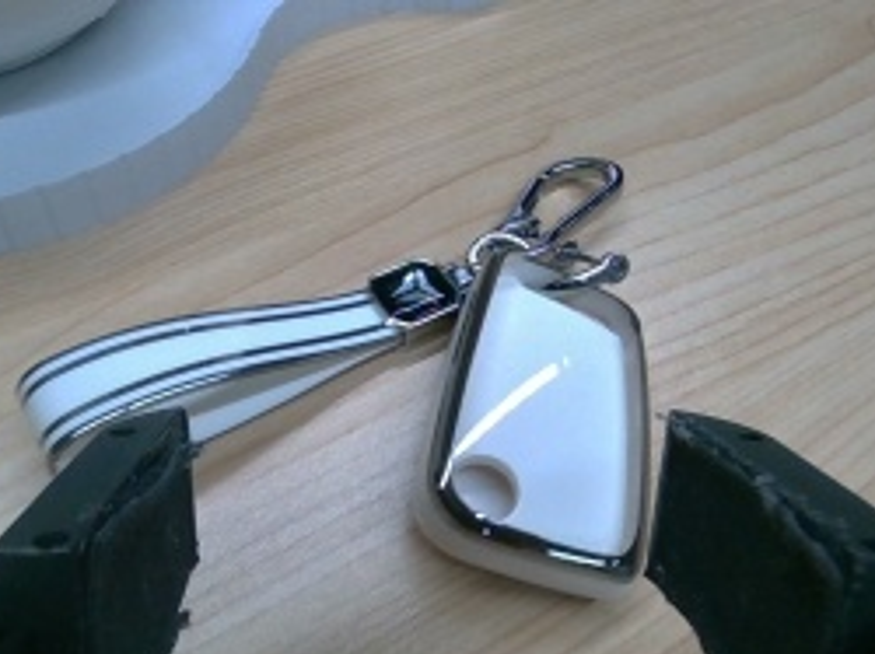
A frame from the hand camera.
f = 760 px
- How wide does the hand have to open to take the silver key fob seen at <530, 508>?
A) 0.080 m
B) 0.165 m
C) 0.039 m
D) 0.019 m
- C) 0.039 m
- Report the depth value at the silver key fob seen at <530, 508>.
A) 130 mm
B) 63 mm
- A) 130 mm
